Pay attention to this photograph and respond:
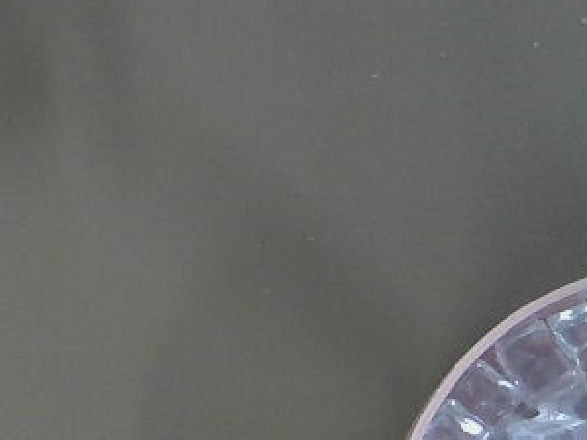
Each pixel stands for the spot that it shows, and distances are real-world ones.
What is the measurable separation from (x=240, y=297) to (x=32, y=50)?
0.146 metres

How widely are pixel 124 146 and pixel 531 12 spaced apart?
7.63 inches

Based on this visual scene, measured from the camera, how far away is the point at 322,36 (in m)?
0.423

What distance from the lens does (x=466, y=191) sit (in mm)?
417

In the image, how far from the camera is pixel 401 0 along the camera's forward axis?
431 mm

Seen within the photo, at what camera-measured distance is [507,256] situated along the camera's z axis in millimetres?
414

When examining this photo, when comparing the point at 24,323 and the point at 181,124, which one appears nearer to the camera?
the point at 24,323

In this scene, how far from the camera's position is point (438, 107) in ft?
1.389

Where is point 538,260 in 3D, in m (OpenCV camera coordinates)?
(0.106, 0.018, 0.415)

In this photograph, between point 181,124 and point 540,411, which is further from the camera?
point 181,124

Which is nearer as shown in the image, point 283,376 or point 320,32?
point 283,376

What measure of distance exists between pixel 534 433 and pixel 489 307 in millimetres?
64

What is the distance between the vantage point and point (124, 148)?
403mm

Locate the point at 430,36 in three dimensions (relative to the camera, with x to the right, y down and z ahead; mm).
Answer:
(61, -83, 429)

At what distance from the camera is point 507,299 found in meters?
0.410

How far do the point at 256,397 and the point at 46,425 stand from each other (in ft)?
0.298

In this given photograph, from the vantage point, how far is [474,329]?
0.406 meters

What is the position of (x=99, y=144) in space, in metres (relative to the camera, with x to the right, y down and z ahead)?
(-0.086, -0.034, 0.402)

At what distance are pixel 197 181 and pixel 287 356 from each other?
86mm

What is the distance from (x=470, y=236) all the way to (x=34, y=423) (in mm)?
206

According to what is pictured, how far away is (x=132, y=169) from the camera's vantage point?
0.402 metres
